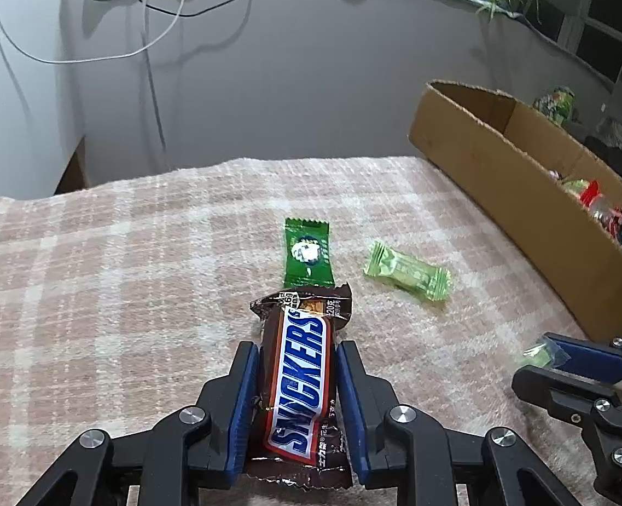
What's the depth of the surface at x=206, y=390 in this frame?
0.088 m
What's the depth of the surface at x=166, y=369 in this frame?
0.121 m
What's the depth of the surface at x=453, y=111 in this frame?
0.222 m
What's the depth of the surface at x=45, y=102 in this frame?
0.322 m
What's the depth of the surface at x=536, y=436 in this frame?
0.116 m
What's the depth of the surface at x=358, y=386 in this frame?
0.091 m
What's the as-the-crow-flies distance from the surface at x=45, y=102 to the surface at x=358, y=386?
0.508 m
Can you measure the surface at x=206, y=390 to the surface at x=533, y=157?
0.391 m
